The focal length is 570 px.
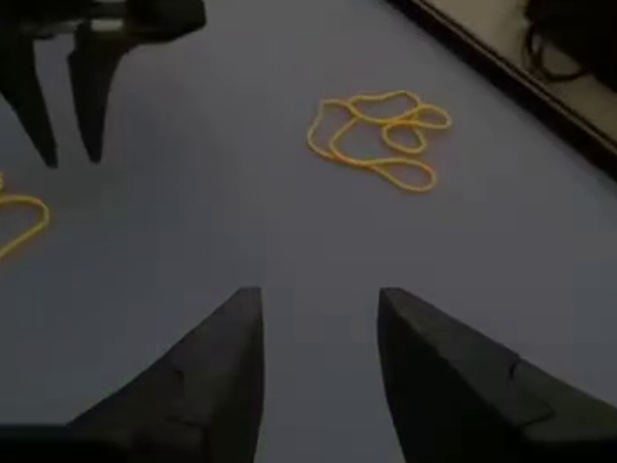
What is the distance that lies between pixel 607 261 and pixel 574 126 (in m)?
0.136

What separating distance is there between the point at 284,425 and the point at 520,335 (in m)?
0.157

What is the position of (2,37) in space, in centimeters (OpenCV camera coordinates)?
(-16.3, -10.3, 28.7)

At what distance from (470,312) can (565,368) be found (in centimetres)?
6.0

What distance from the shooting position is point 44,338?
0.967ft

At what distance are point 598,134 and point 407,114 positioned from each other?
0.156 m

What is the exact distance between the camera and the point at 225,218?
37.2cm

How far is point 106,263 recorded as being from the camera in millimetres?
332

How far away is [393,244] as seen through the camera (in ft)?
1.250

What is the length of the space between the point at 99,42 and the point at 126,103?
4.62 inches

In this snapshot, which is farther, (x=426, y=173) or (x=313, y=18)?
(x=313, y=18)

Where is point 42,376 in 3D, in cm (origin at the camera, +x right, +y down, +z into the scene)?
(-13.6, 7.4, 28.1)

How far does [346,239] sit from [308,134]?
0.106 metres

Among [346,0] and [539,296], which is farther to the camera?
[346,0]

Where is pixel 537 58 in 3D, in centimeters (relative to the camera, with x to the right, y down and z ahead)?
(89.9, -68.1, 225.7)

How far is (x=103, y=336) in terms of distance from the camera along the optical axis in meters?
0.301

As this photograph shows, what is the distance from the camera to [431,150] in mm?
453

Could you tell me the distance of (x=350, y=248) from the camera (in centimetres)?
37.2

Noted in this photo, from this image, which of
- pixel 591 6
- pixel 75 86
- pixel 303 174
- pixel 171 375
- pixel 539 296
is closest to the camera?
pixel 171 375

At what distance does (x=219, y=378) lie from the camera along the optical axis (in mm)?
69

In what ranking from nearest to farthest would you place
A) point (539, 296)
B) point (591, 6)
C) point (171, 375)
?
point (171, 375), point (539, 296), point (591, 6)

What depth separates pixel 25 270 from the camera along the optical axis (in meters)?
0.320

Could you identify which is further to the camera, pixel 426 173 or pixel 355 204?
pixel 426 173
